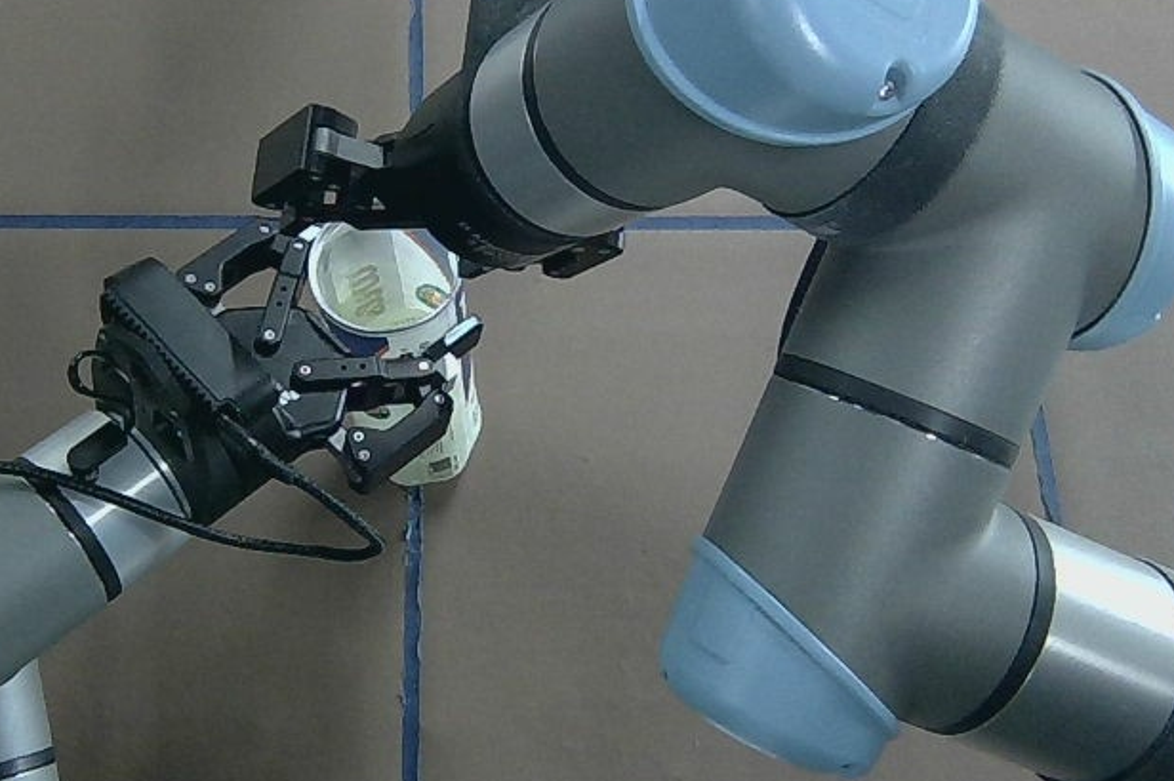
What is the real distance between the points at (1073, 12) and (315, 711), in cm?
72.5
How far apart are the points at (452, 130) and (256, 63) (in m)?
0.527
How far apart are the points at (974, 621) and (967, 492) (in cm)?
3.8
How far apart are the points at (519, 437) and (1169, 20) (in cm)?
57.3
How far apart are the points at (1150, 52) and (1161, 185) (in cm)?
66.8
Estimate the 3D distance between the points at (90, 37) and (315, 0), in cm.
16.1
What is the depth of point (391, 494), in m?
0.827
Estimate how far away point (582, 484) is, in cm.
83.1
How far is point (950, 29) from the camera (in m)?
0.322
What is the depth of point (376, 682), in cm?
78.9
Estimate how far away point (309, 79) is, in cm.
93.8
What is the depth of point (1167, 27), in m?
0.959
